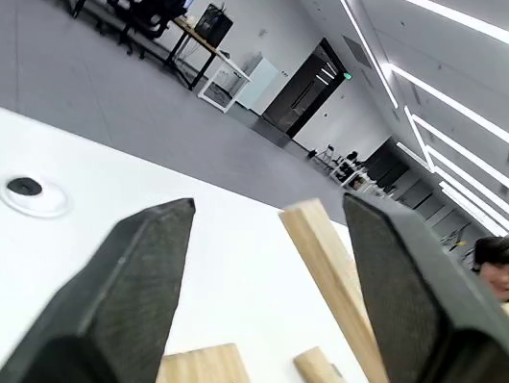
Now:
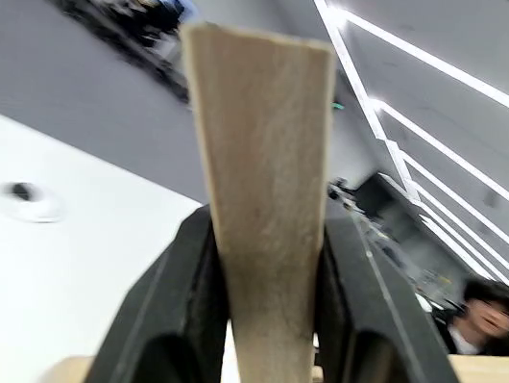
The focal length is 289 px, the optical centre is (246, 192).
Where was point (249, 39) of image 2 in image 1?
moved
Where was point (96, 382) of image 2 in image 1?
on the gripper
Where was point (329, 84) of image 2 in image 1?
moved
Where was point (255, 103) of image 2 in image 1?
moved
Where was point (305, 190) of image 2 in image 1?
moved
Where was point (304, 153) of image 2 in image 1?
moved
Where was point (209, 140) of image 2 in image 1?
moved
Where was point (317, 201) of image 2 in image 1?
moved
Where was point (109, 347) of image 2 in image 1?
on the gripper
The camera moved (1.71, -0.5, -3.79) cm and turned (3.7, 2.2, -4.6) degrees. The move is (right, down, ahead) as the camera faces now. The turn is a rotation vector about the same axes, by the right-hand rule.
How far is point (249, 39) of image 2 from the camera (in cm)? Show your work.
Same point in image 1: it moved, so can't triangulate
Depth by eye: about 5.3 cm
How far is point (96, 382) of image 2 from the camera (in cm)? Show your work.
Same point in image 1: it moves with the camera, so can't triangulate
Depth by eye: about 4.6 cm
